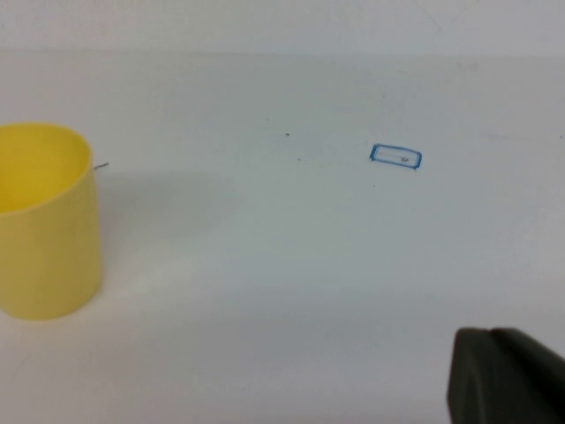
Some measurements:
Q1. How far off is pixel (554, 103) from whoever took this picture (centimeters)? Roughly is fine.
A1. 48cm.

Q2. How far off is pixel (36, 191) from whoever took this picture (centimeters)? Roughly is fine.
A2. 31cm.

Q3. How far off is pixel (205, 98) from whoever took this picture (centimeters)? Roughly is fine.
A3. 47cm.

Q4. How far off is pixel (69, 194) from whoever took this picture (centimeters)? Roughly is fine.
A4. 25cm.

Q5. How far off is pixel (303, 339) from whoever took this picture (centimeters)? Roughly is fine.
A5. 29cm.

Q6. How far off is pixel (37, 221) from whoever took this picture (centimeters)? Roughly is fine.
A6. 25cm.

